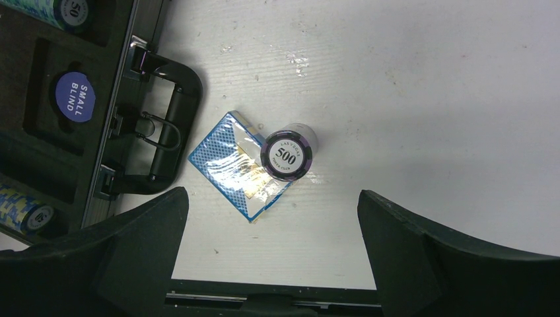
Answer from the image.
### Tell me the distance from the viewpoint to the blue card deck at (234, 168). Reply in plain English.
10.9 inches.

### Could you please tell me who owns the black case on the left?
Can't tell from the photo.

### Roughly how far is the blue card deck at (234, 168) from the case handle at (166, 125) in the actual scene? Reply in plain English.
roughly 3.1 inches

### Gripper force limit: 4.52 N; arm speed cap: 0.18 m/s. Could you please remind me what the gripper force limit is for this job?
The gripper force limit is 4.52 N.

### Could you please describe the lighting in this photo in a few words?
Bright on the right, darker at left.

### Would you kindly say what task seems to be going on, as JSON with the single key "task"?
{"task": "handling poker chips and a deck of cards, possibly packing or unpacking a poker set"}

